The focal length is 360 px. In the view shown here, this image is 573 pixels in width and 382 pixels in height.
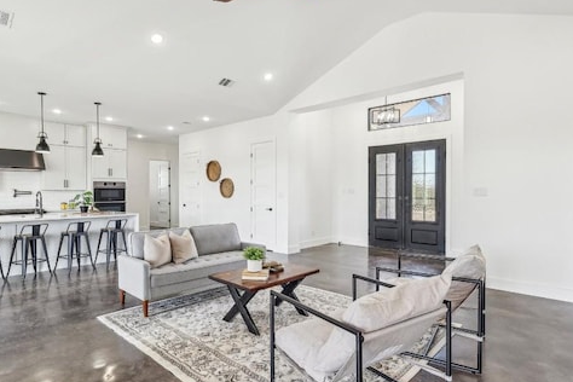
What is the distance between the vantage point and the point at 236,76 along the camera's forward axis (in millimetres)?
5826

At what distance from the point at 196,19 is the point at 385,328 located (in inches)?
161

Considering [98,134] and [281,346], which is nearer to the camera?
[281,346]

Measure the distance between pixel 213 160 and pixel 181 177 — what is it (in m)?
1.44

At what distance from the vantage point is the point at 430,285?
2048mm

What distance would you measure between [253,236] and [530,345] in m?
5.56

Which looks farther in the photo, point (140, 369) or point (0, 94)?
point (0, 94)

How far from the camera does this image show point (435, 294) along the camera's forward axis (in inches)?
80.6

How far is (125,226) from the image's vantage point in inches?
255

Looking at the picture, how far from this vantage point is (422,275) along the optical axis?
3.21 metres

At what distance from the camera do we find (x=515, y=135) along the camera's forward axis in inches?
178

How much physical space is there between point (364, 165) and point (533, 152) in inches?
160

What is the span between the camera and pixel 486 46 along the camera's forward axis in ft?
15.3

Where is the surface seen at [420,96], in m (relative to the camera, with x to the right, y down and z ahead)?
(2.76, -1.96, 7.46)

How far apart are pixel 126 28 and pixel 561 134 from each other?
5.33m

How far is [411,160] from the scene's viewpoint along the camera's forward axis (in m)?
7.53

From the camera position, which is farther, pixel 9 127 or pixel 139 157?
pixel 139 157

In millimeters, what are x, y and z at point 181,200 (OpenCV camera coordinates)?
(-2854, 248, 9828)

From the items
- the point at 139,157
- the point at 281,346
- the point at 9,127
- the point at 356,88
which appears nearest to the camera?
the point at 281,346

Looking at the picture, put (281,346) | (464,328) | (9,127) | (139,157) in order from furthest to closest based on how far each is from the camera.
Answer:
(139,157)
(9,127)
(464,328)
(281,346)

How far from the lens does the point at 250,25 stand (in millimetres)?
4677

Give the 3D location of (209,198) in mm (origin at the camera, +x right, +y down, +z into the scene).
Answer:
(-1913, 196, 8969)

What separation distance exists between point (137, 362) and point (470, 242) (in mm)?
4288
